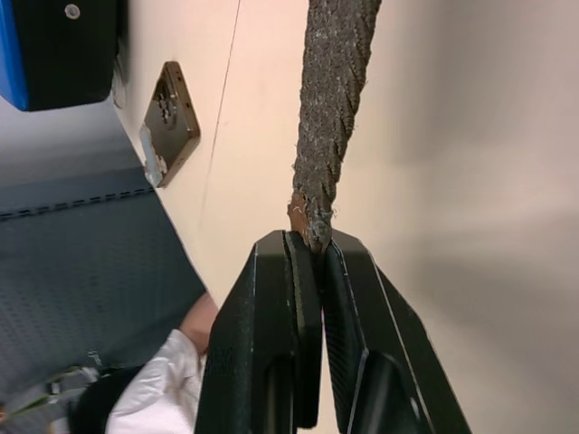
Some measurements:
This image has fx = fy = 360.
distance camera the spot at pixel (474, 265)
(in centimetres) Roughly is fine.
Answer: 12 centimetres
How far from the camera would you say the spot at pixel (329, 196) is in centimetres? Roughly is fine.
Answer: 8 centimetres
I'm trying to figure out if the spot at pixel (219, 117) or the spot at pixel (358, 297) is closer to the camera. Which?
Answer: the spot at pixel (358, 297)
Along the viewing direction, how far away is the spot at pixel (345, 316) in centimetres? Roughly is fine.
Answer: 7 centimetres
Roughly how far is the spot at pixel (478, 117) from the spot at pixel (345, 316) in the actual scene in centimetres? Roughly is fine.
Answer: 8 centimetres
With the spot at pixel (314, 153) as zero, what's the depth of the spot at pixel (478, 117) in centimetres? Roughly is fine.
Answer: 3 centimetres
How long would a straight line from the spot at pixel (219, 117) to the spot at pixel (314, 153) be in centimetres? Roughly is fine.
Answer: 18 centimetres
